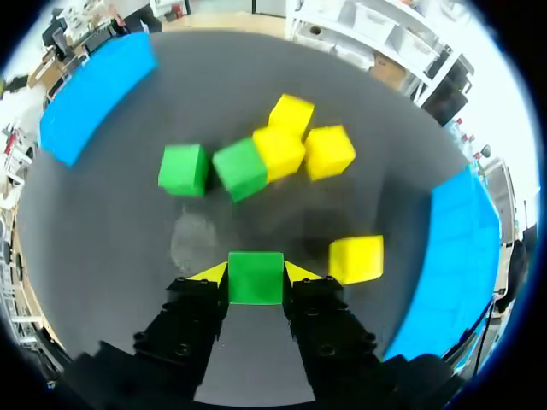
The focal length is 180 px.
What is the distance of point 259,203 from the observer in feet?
0.458

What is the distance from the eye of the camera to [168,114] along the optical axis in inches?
6.48

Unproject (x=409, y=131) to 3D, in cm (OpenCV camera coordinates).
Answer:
(19.4, -9.4, 17.0)

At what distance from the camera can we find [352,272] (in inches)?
3.78

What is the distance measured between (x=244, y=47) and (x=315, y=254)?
302mm

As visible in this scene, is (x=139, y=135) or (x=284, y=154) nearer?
(x=284, y=154)

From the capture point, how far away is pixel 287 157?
121 mm

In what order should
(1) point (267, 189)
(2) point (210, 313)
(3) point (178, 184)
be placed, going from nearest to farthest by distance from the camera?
1. (2) point (210, 313)
2. (3) point (178, 184)
3. (1) point (267, 189)

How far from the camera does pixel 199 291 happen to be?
0.076 metres

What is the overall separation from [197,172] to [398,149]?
8.22 inches

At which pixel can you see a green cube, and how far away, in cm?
[255,286], 9.8 cm

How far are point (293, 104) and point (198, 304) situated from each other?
151mm

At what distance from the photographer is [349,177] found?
148 millimetres

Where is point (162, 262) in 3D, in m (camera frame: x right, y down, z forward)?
(-0.083, 0.050, 0.124)

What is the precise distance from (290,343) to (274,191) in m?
0.125

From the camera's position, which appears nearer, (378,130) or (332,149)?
(332,149)

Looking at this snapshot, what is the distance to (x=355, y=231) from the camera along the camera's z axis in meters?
0.135

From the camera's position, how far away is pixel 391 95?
0.189 metres
